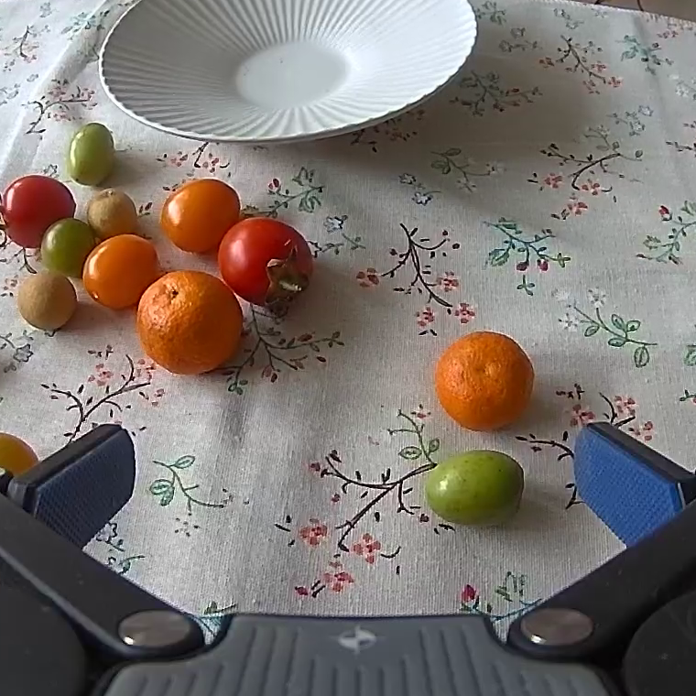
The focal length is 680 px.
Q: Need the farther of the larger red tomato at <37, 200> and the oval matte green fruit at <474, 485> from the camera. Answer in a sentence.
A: The larger red tomato is the farther one.
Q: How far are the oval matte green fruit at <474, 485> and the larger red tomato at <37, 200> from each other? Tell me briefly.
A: 23.3cm
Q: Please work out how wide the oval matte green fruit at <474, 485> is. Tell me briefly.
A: 3.4cm
